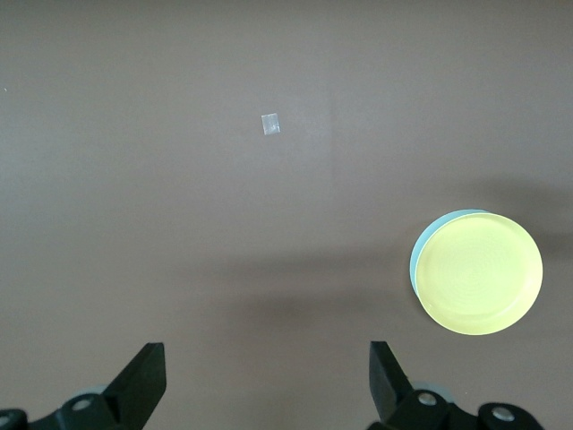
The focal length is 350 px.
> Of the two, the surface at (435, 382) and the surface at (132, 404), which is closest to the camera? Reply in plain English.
The surface at (132, 404) is closest.
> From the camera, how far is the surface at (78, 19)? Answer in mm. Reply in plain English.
Depth: 520 millimeters.
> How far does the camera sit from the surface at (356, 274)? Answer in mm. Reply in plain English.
549 millimeters or so.
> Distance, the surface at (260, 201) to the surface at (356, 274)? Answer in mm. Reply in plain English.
Close to 191 millimeters.
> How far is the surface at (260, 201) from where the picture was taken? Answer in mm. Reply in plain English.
Approximately 541 millimeters.
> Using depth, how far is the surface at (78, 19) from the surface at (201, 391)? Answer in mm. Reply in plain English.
About 622 millimeters, straight-line.
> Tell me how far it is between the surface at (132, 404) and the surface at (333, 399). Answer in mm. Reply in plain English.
Around 529 millimeters.
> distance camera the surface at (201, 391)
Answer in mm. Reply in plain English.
About 584 millimeters.
